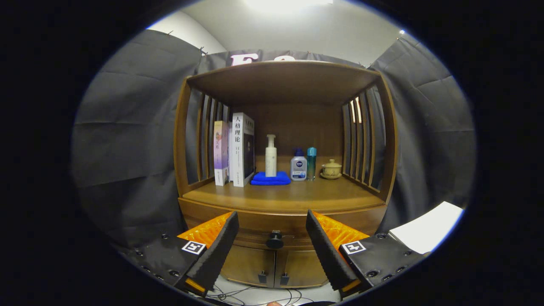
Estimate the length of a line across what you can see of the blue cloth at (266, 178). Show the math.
Real size ≈ 12.2 cm
Edges: (253, 178), (289, 178)
Apparent size = 289 - 253 = 36 px
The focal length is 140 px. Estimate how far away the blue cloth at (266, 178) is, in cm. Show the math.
Distance = focal length · real size / apparent size = 140 · 12.2 / 36 = 47.4 cm
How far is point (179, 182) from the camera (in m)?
0.304
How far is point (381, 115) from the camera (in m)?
0.883
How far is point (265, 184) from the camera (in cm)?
45.3
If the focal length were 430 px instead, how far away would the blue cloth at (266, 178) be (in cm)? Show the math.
Distance = focal length · real size / apparent size = 430 · 12.2 / 36 = 145.7 cm
